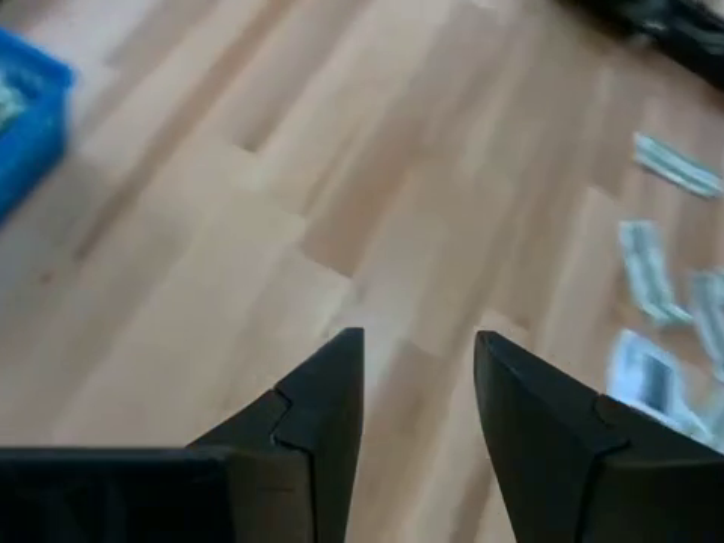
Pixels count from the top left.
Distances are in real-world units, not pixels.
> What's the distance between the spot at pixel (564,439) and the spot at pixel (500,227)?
That's roughly 30cm.
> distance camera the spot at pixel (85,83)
Roughly 31cm.
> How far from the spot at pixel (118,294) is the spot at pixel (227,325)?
It comes to 6cm.
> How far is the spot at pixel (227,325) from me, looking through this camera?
Looks like 28cm.
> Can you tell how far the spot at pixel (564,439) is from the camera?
Its depth is about 7cm.
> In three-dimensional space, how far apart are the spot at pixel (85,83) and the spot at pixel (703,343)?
Best guess: 47cm.
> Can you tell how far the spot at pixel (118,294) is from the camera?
I'd say 27cm.
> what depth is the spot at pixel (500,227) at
Around 35cm.
